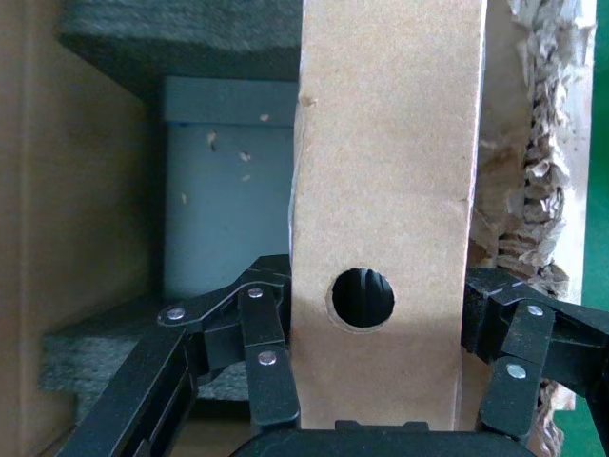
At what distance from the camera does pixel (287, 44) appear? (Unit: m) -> Roughly 0.296 meters
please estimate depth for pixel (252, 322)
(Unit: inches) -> Roughly 4.1 inches
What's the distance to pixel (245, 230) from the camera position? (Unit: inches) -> Roughly 15.8 inches
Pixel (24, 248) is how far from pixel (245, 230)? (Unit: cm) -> Roughly 17.1 centimeters
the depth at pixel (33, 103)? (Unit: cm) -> Roughly 29.6 centimeters
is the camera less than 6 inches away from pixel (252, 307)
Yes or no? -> Yes
